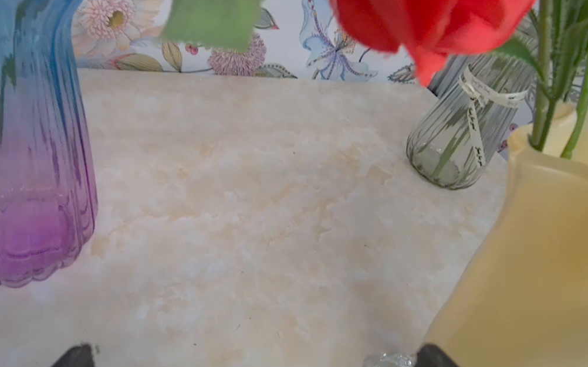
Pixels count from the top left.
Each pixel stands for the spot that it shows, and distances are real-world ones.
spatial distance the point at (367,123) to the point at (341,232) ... 231 millimeters.
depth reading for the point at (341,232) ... 426 millimeters.
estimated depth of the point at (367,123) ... 606 millimeters.
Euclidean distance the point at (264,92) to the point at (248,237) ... 256 millimeters.
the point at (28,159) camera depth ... 215 millimeters.
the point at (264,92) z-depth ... 564 millimeters.
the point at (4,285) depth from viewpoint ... 262 millimeters.
